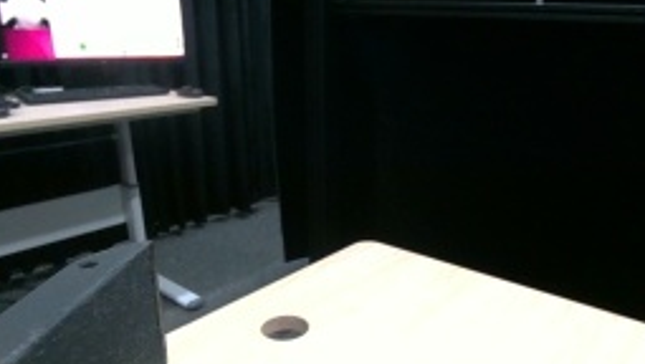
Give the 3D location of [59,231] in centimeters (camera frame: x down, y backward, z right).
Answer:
(18.0, -205.1, -93.0)

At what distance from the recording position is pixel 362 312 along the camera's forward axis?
1.969 ft

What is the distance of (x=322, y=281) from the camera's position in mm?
675

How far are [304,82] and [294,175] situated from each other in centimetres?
31.4

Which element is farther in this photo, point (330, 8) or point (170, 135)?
point (170, 135)

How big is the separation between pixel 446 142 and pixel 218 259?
48.76 inches

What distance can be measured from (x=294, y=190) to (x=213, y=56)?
1042 millimetres

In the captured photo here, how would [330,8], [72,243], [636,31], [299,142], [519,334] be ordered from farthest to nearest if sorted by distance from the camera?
[72,243] > [299,142] > [330,8] > [636,31] > [519,334]

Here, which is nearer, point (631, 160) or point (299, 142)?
point (631, 160)

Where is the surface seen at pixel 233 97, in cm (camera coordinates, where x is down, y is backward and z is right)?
(-40.8, -277.0, -42.1)

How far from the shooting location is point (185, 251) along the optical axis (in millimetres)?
2523

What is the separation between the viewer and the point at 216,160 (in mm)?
2793

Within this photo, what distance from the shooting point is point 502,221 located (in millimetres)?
1524

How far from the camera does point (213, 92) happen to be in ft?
8.787

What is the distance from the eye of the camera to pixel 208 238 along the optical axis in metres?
2.647

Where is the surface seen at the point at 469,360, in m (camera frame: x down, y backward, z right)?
(0.172, -0.507, 0.142)

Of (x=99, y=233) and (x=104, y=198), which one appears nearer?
(x=104, y=198)

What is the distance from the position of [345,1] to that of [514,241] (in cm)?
87.2

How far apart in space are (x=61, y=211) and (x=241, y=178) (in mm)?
997

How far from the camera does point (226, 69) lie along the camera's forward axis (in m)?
2.729

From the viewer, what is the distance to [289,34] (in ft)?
5.764

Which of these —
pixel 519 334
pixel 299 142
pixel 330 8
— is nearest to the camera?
pixel 519 334

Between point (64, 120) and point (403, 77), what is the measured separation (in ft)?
3.202
